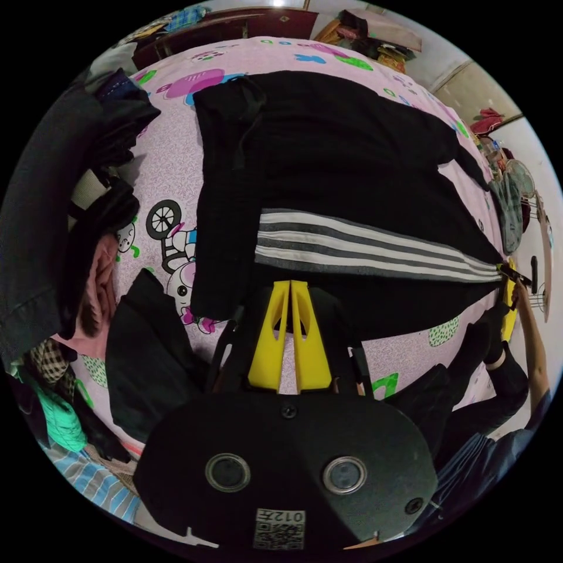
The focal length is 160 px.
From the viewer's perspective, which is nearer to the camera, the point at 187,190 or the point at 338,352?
the point at 338,352

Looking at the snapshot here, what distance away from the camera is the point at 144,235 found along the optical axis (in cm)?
14.4

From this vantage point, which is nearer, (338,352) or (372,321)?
(338,352)

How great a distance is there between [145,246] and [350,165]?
0.825 feet

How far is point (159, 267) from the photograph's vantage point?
5.88 inches

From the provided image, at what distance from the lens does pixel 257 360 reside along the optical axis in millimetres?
69

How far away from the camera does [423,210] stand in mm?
175

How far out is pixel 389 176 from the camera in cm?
16.1

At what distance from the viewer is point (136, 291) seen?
127mm

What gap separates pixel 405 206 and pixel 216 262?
0.24m

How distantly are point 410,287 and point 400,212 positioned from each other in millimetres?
97

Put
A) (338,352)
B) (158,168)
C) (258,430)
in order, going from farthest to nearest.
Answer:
(158,168)
(338,352)
(258,430)

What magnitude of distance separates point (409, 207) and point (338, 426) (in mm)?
248

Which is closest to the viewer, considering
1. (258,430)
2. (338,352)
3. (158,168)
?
(258,430)

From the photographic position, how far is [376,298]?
0.17 m

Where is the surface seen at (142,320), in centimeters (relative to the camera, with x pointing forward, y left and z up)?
(12.4, 13.6, -3.3)

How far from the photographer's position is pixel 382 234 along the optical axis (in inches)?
6.50

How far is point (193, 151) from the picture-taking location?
0.14 m

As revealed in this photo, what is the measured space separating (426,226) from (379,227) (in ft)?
0.33

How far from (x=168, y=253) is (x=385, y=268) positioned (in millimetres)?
243

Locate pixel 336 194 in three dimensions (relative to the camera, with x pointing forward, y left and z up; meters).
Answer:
(0.155, -0.056, 0.097)

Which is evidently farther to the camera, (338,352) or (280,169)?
(280,169)

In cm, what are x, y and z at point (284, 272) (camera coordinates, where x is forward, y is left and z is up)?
(16.1, -0.1, 1.4)
